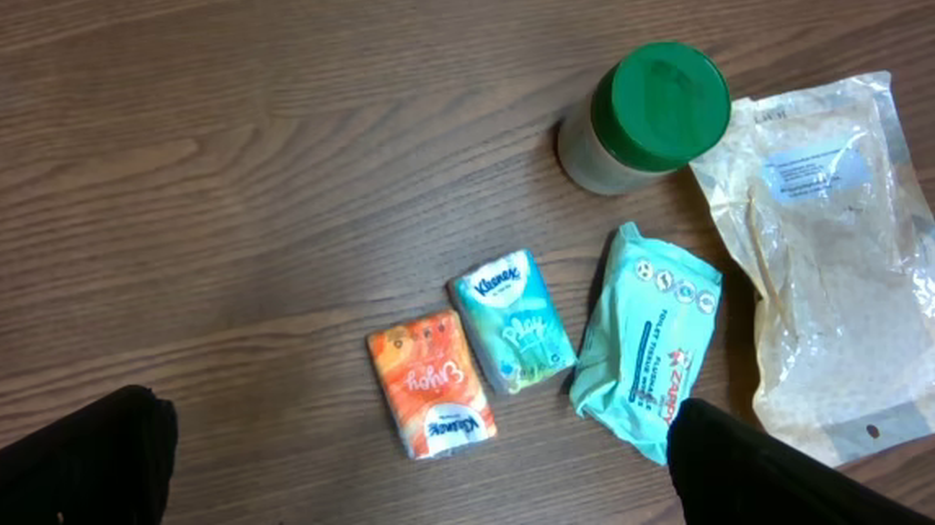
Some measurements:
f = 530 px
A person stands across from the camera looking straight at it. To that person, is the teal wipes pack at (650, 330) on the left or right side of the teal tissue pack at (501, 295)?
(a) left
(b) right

a

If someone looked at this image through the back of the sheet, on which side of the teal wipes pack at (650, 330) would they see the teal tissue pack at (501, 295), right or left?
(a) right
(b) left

a

